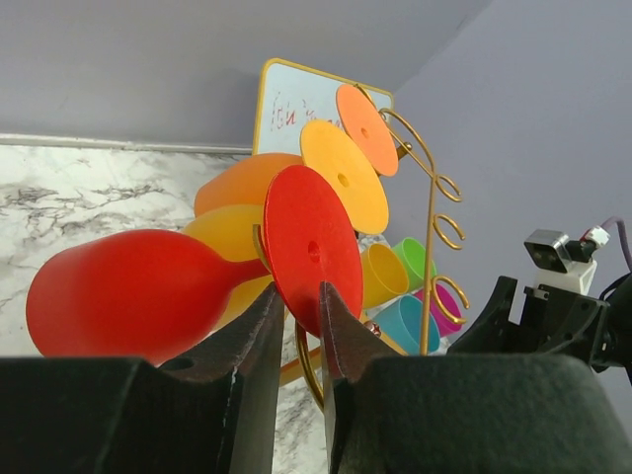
Camera-to-spot at (464, 174) range?
Depth: 845 millimeters.

Please determine how far apart the spot at (464, 174) and the spot at (593, 219) are.
Somewhere around 257 millimeters.

Can you tell how far the spot at (350, 70) is from the camera?
It's roughly 720 millimeters from the lens.

Please estimate how far the spot at (122, 290) lies from the spot at (618, 93).
Straight line: 835 millimeters.

Check whether the distance from the camera to the spot at (122, 290) exceeds 300 millimeters. Return a boolean.
false

